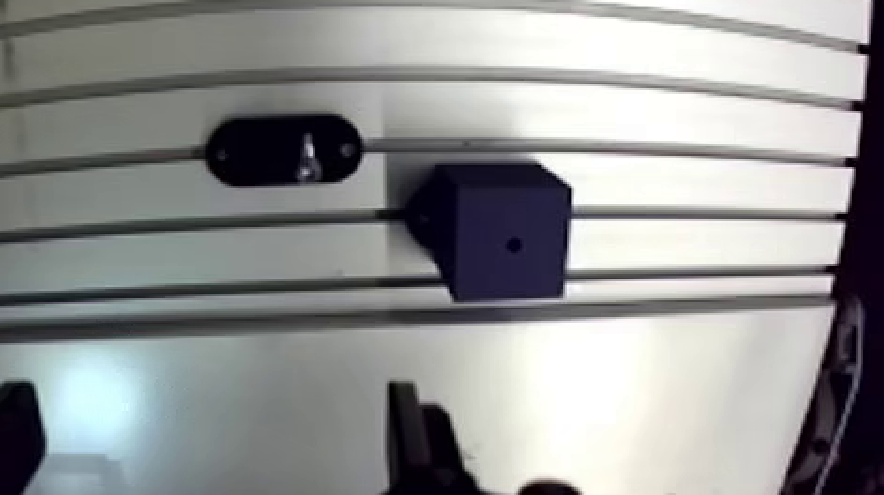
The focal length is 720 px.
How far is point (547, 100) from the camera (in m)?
0.47
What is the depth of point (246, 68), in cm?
45.1
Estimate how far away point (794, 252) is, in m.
0.53
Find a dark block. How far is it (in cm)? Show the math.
Position in the image: (487, 209)
Edge pixels: (488, 165), (488, 299)
Apparent span = 299 − 165 = 134 px
Real span ≈ 8.7 cm
Depth = focal length × real span / apparent span = 720 × 8.7 / 134 = 46.7 cm
